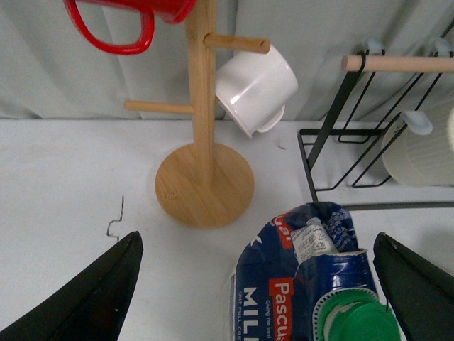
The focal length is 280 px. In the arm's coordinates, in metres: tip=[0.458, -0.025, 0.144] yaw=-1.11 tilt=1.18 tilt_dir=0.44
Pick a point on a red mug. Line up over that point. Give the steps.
Red mug: at (147, 28)
Spot straight below the gripper: (226, 309)
Error right in the image ≈ -0.055 m
Error up in the image ≈ 0.118 m
Image right, in the arm's axes = (cos(yaw), sin(yaw)) = (cos(-1.11), sin(-1.11)) = (0.445, -0.896)
Image up, in the arm's axes = (-sin(yaw), cos(yaw)) = (0.896, 0.445)
Move = error right * image right + error up * image up = -0.055 * (0.445, -0.896) + 0.118 * (0.896, 0.445) = (0.081, 0.102) m
Goal = tip + move = (0.458, -0.025) + (0.081, 0.102) = (0.539, 0.077) m
Distance to move = sqrt(0.081^2 + 0.102^2) = 0.130 m
Lined up already (within 0.02 m)? 0.130 >= 0.02, so no
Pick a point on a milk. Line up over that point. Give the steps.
Milk: at (304, 283)
Spot straight below the gripper: (226, 309)
Error right in the image ≈ 0.028 m
Error up in the image ≈ -0.007 m (measured in the arm's xy plane; from this camera angle, the point appears above the landing spot)
Image right, in the arm's axes = (cos(yaw), sin(yaw)) = (cos(-1.11), sin(-1.11)) = (0.445, -0.896)
Image up, in the arm's axes = (-sin(yaw), cos(yaw)) = (0.896, 0.445)
Move = error right * image right + error up * image up = 0.028 * (0.445, -0.896) + (-0.007) * (0.896, 0.445) = (0.006, -0.028) m
Goal = tip + move = (0.458, -0.025) + (0.006, -0.028) = (0.464, -0.053) m
Distance to move = sqrt(0.006^2 + (-0.028)^2) = 0.029 m
Lined up already (within 0.02 m)? 0.029 >= 0.02, so no
